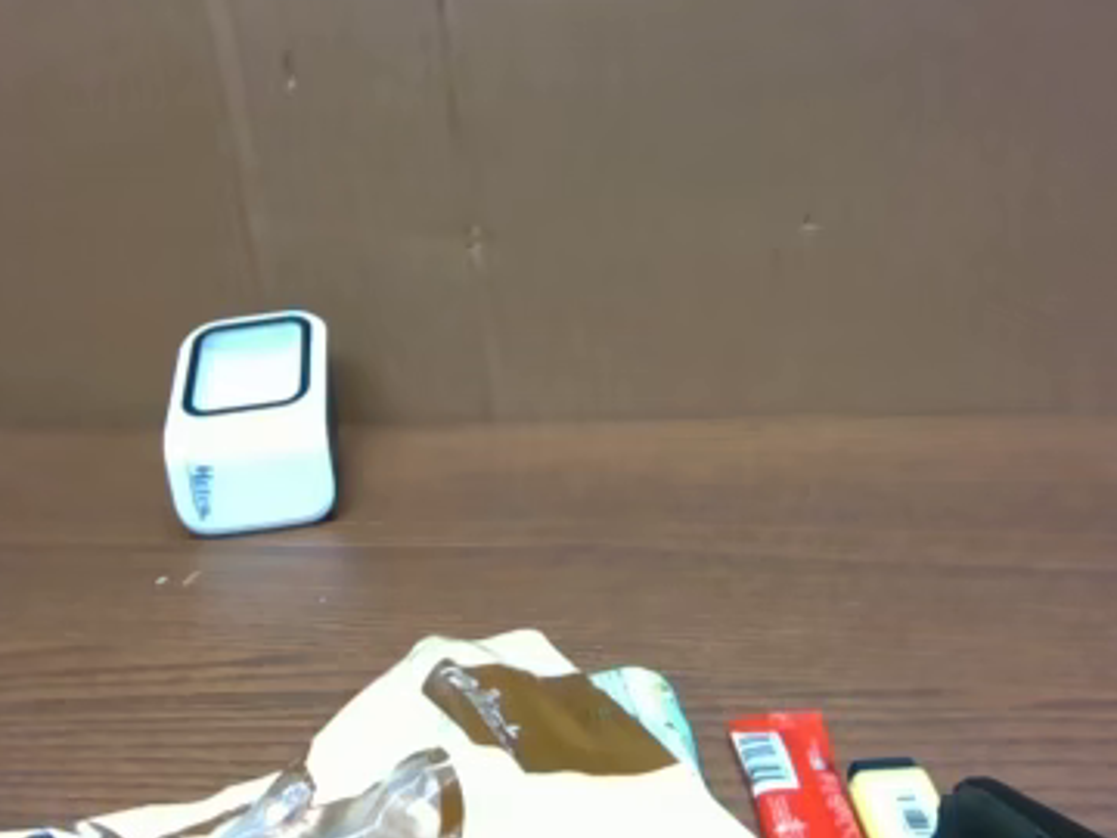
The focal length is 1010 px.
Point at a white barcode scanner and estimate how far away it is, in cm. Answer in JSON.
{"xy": [252, 476], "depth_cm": 54.6}
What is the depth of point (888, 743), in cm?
35.5
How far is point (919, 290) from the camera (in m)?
0.557
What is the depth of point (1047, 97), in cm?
50.1
